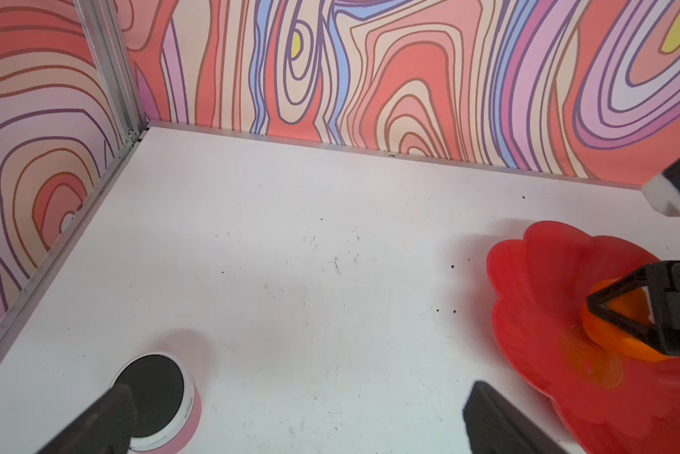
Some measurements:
**What lateral offset separates the red scalloped fruit bowl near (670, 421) from the gripper's fingertips, in m? Answer in JSON. Use signs: + is right.**
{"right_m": 0.353}

**How far must the arm move sideways so the gripper is aligned with the smaller orange, in m? Answer in JSON. Positive means right.**
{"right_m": 0.312}

**up or down, end-effector frame, gripper line to the red scalloped fruit bowl, how far
Give it in m. Answer in JSON. Count down as positive.**
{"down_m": 0.209}

**Along the approach vector, what's the offset from the TCP to the red scalloped fruit bowl, in m? Answer in JSON.**
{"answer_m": 0.131}

**Along the line the hand is pointing, how far ahead of the fingertips does the smaller orange lie, in m? Answer in JSON.**
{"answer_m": 0.173}

